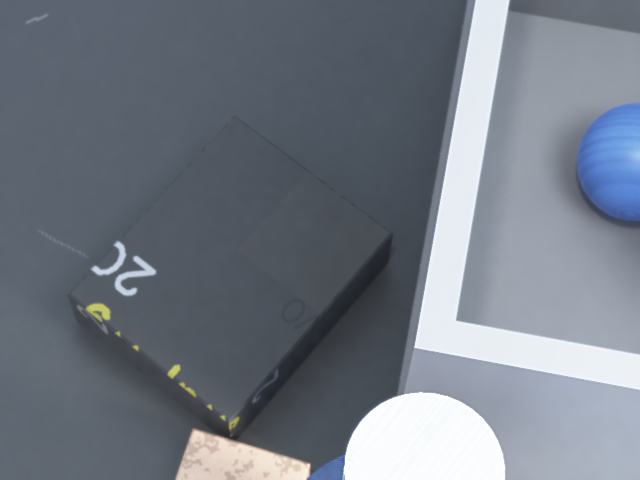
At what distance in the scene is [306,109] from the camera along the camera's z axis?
0.599m

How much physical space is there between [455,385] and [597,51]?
23.5cm

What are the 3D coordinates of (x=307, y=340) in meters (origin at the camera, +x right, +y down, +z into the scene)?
(-0.004, 0.033, 0.547)

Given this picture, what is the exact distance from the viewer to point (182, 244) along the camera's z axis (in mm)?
549

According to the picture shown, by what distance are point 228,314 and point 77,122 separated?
0.336ft

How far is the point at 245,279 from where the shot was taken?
1.788 ft

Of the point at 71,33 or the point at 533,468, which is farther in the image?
the point at 71,33

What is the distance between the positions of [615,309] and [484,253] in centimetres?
4.8

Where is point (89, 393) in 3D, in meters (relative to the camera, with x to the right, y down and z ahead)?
(-0.076, 0.051, 0.558)

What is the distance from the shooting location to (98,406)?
21.90 inches

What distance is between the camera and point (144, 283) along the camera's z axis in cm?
54.4

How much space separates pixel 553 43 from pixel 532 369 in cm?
24.7

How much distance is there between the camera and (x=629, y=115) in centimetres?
55.7

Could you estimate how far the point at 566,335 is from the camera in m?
0.566

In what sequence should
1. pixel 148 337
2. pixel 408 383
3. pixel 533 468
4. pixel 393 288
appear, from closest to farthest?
pixel 408 383
pixel 533 468
pixel 148 337
pixel 393 288

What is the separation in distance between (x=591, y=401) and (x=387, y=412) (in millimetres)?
96

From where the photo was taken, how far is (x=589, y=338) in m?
0.566

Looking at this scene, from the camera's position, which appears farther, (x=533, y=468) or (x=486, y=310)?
(x=486, y=310)

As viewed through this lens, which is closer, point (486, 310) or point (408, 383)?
point (408, 383)

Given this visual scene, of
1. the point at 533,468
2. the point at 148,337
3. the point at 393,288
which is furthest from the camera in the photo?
the point at 393,288

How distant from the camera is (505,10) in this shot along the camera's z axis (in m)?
0.421

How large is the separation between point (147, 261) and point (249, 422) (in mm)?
62

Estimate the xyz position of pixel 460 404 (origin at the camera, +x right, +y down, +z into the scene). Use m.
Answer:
(0.027, 0.031, 0.319)
